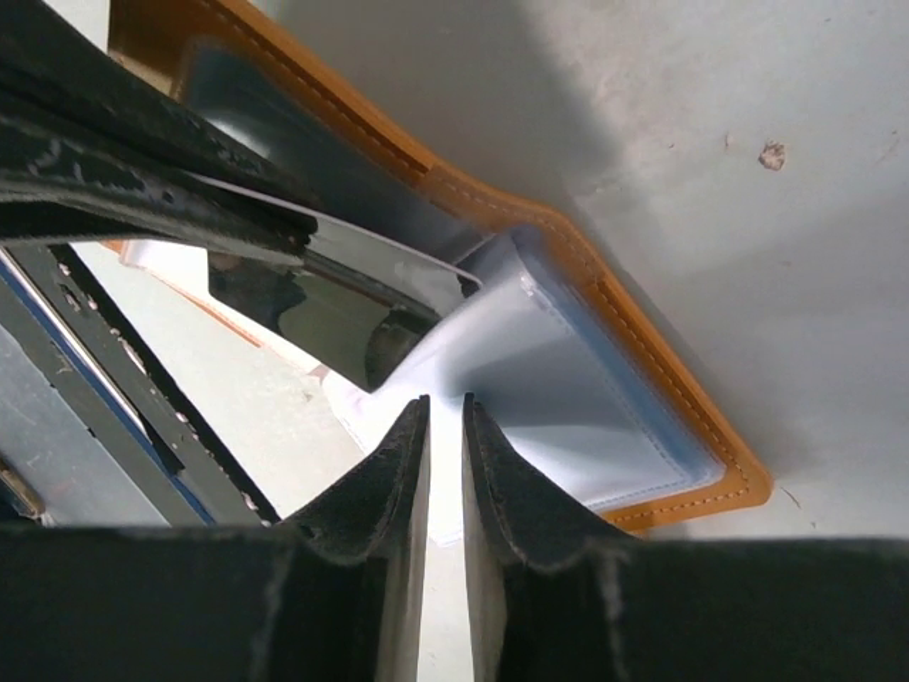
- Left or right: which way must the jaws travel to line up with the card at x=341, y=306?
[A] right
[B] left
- B
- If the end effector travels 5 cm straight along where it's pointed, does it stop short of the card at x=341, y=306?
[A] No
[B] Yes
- A
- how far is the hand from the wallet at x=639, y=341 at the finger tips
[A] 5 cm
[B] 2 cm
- A
